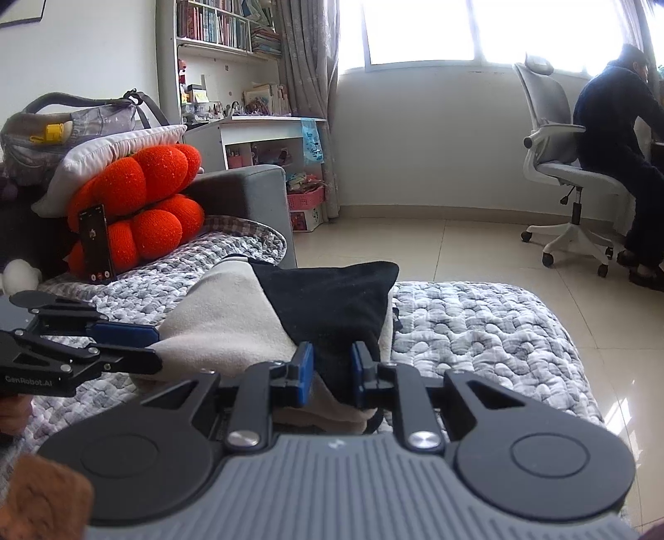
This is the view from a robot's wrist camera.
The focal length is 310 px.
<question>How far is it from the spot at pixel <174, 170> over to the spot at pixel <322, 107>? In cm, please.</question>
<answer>Close to 159.8 cm.</answer>
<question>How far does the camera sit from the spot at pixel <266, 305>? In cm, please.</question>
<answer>About 22.1 cm from the camera.</answer>
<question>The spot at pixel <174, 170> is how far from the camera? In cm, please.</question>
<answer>Approximately 58.3 cm.</answer>
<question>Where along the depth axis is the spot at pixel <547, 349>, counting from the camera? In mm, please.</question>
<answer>Close to 207 mm.</answer>
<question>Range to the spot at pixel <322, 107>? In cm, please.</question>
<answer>It's roughly 187.3 cm from the lens.</answer>
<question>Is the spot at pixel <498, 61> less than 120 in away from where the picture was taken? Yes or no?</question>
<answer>Yes.</answer>
